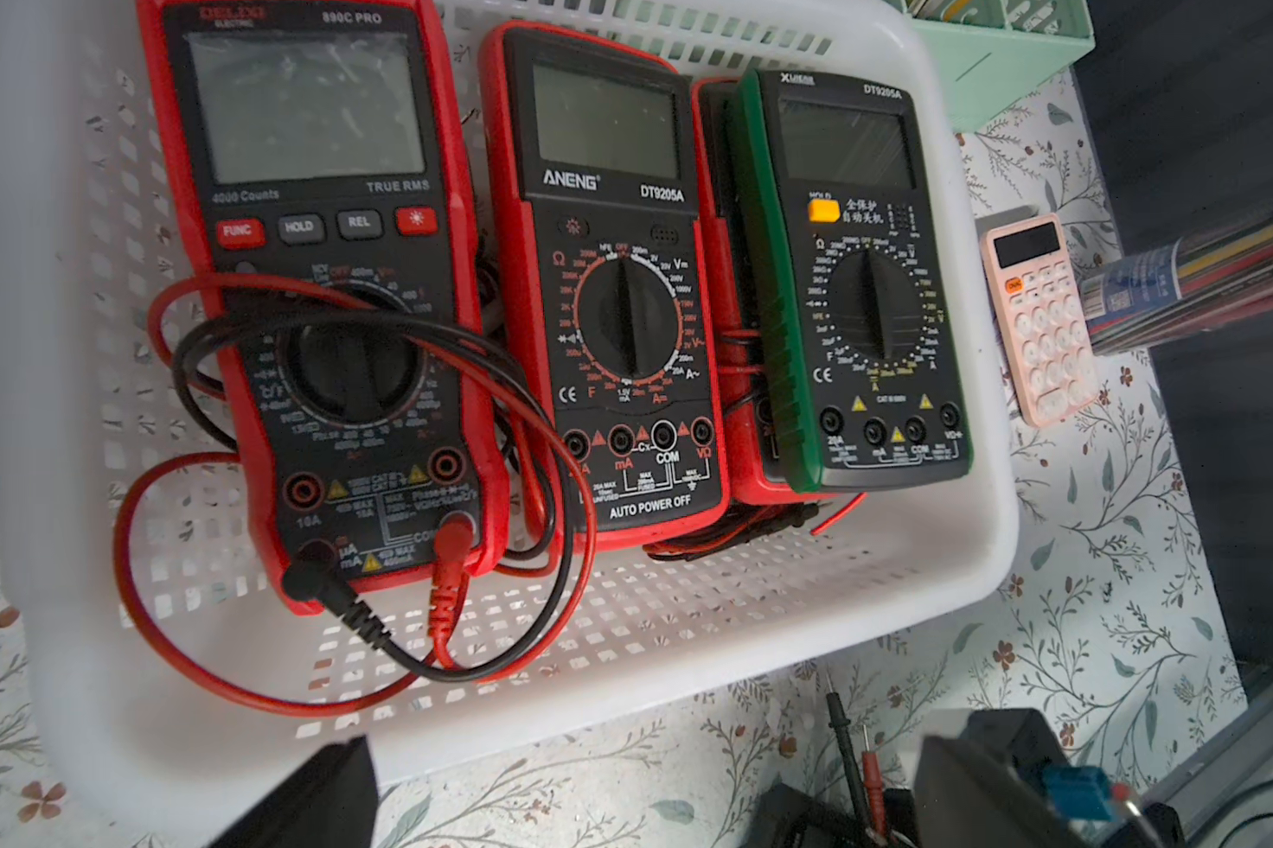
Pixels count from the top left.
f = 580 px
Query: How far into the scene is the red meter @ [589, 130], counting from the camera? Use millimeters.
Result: 222 mm
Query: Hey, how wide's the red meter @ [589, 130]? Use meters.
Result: 0.081 m
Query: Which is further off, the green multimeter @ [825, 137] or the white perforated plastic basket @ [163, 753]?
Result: the green multimeter
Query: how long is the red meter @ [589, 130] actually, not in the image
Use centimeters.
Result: 18.5 cm
